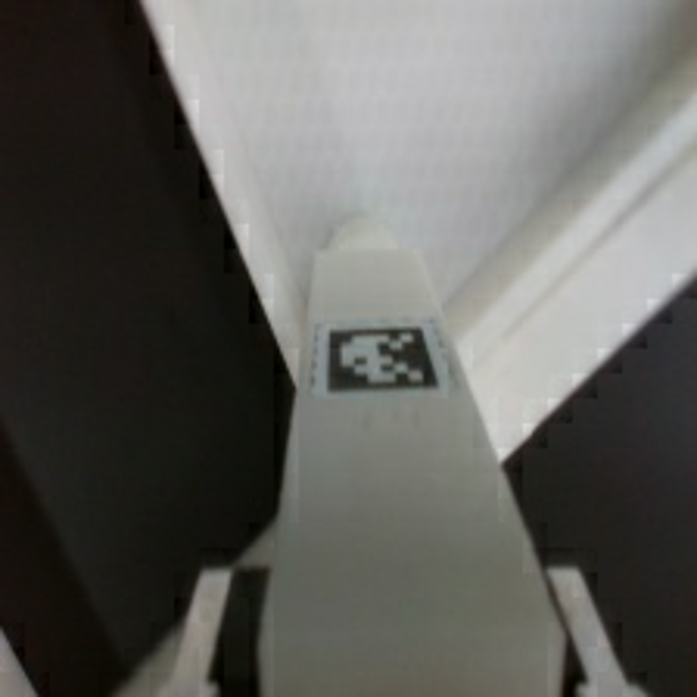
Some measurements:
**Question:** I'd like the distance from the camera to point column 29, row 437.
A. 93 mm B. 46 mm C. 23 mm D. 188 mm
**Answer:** D.

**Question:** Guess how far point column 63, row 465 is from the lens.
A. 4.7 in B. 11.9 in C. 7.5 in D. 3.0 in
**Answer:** C.

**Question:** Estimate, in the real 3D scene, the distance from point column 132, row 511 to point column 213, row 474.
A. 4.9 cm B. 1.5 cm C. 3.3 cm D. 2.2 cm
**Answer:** C.

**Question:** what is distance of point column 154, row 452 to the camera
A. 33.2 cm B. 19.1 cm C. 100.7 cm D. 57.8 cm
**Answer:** B.

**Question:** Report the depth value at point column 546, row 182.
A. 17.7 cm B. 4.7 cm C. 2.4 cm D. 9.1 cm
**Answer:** A.

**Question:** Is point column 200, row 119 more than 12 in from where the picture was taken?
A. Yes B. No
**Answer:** B.

